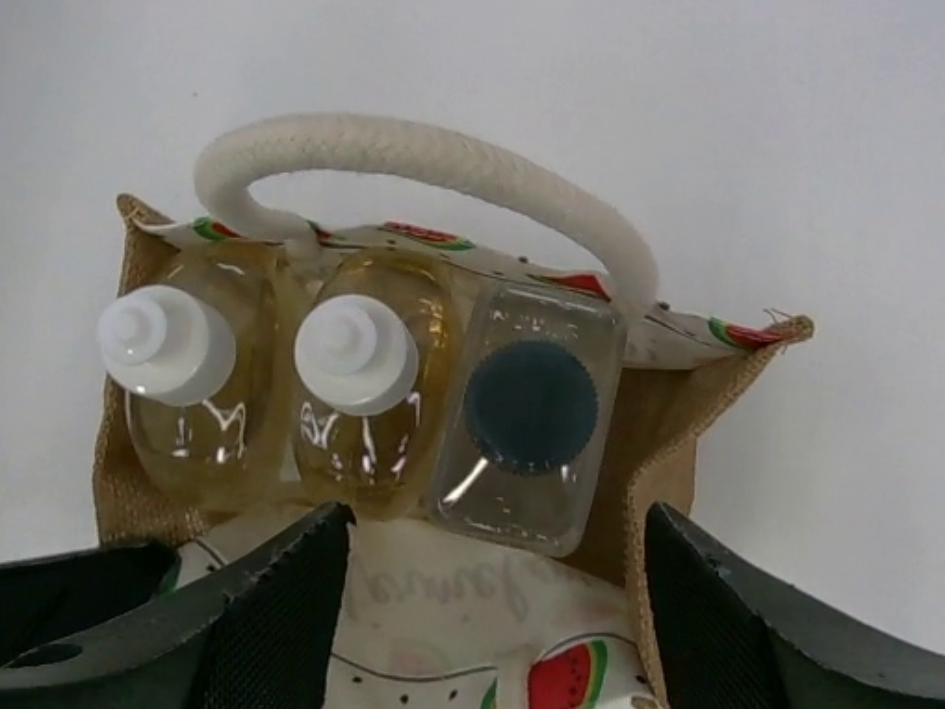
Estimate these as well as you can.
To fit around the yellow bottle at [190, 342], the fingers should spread 4.9 cm.
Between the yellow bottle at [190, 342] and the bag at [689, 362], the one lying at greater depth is the bag.
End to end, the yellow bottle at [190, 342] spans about 8.4 cm.
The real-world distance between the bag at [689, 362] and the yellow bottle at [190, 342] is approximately 16.8 cm.
